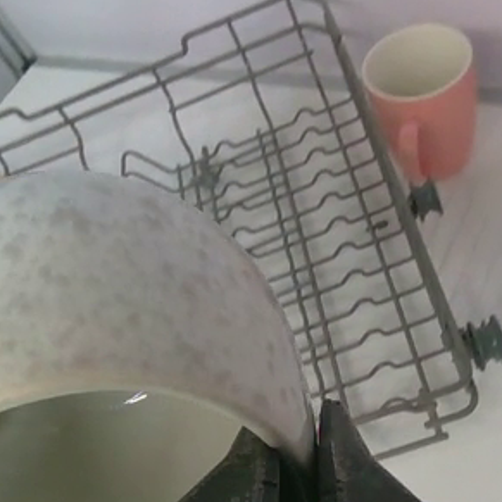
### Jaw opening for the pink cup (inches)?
3.0 in

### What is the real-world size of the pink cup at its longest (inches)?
4.6 in

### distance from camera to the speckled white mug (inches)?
3.8 in

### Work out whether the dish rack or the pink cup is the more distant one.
The dish rack

